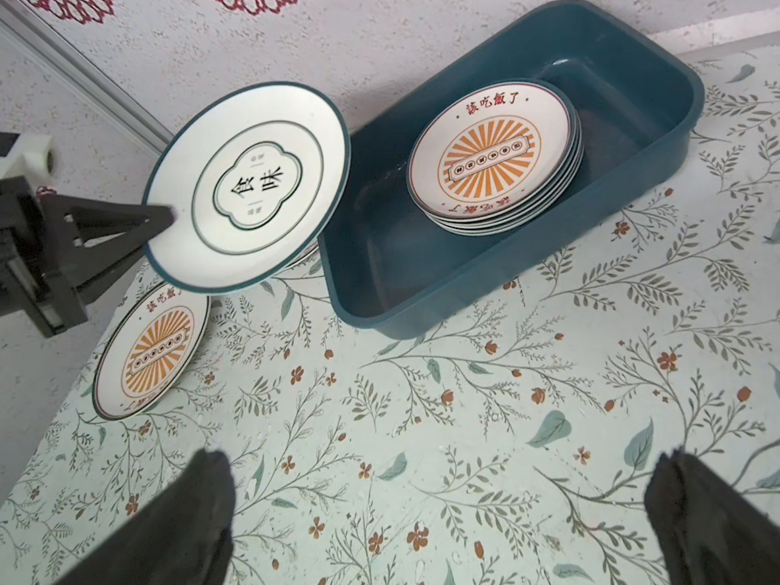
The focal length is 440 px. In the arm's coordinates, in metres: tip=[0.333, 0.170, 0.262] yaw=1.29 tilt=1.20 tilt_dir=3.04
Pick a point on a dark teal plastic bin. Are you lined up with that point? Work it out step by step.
Dark teal plastic bin: pixel (406, 272)
Where the gripper would land if lowered straight down: (624, 568)
Gap right in the image ≈ -0.156 m
Gap up in the image ≈ 0.238 m
Image right, in the arm's axes = (cos(yaw), sin(yaw)) = (cos(1.29), sin(1.29)) = (0.277, 0.961)
Image up, in the arm's axes = (-sin(yaw), cos(yaw)) = (-0.961, 0.277)
Move = gap right × image right + gap up × image up = -0.156 × (0.277, 0.961) + 0.238 × (-0.961, 0.277) = (-0.272, -0.084) m
Goal = tip + move = (0.333, 0.170) + (-0.272, -0.084) = (0.061, 0.086) m
Distance to move = √((-0.272)² + (-0.084)²) = 0.285 m
Lined up (within 0.02 m)? 0.285 ≥ 0.02, so no
